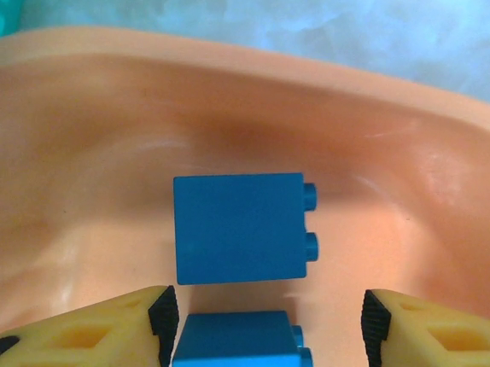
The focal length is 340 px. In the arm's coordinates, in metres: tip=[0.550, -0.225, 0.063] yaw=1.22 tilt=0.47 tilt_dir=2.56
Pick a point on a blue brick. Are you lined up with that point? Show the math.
Blue brick: at (235, 350)
Where the gripper would land: (259, 272)
Offset right in the image: about -0.010 m
Offset up in the image: about -0.017 m
Image right, in the arm's axes = (cos(yaw), sin(yaw)) = (cos(1.22), sin(1.22)) = (0.344, 0.939)
Image up, in the arm's axes = (-sin(yaw), cos(yaw)) = (-0.939, 0.344)
Move = offset right * image right + offset up * image up = -0.010 * (0.344, 0.939) + (-0.017) * (-0.939, 0.344) = (0.013, -0.015) m
Goal = tip + move = (0.550, -0.225) + (0.013, -0.015) = (0.563, -0.240) m
Length of the move = sqrt(0.013^2 + (-0.015)^2) = 0.01985 m
Lined up (within 0.02 m)? 0.01985 < 0.02, so yes
